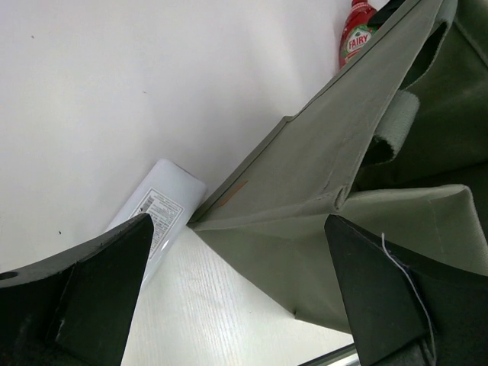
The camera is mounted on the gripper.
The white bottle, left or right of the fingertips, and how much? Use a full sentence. Seen from the wrist camera, the white bottle is offset from the fingertips by 3.6 in to the left.
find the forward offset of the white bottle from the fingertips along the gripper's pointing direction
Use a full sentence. Moving straight along its axis, the tool tip reaches the level of the white bottle after 5.9 in.
